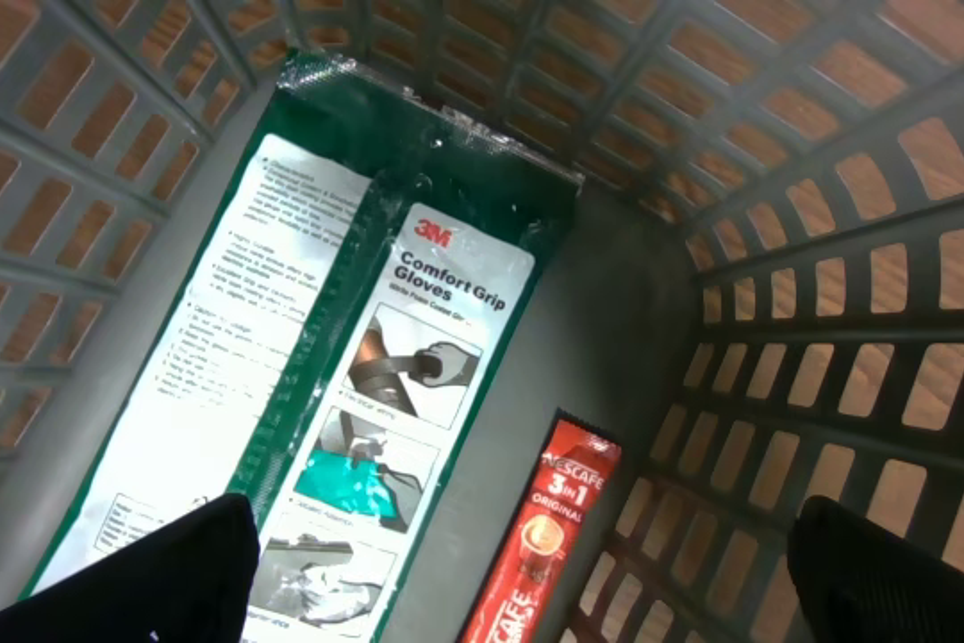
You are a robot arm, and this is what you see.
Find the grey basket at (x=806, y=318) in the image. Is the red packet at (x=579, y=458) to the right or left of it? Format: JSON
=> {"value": "left"}
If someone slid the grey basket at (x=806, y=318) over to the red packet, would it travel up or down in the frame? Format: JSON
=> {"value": "down"}
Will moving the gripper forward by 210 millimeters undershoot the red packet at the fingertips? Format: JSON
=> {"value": false}
